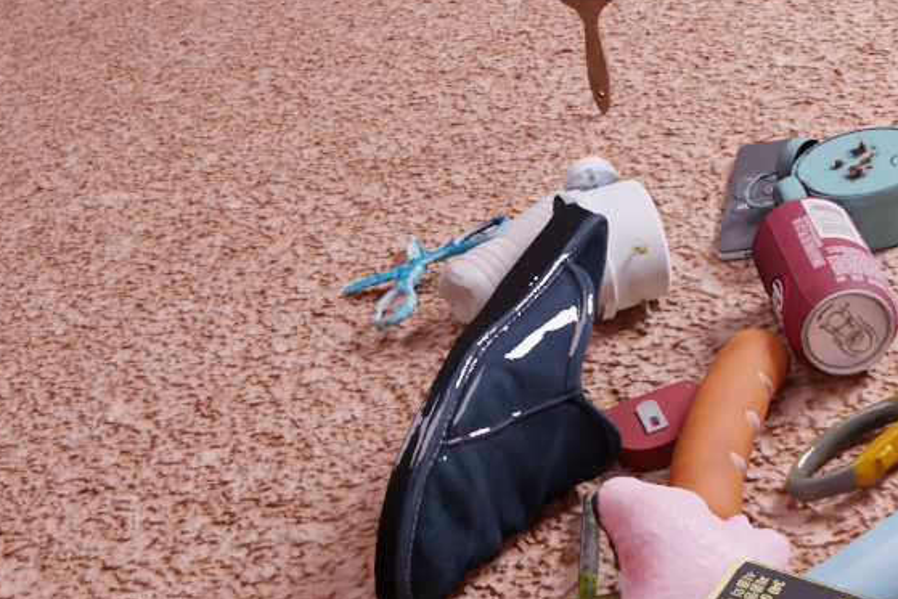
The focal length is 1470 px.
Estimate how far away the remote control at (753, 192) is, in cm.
99.3
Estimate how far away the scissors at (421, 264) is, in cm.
100.1
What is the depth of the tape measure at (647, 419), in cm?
80.2
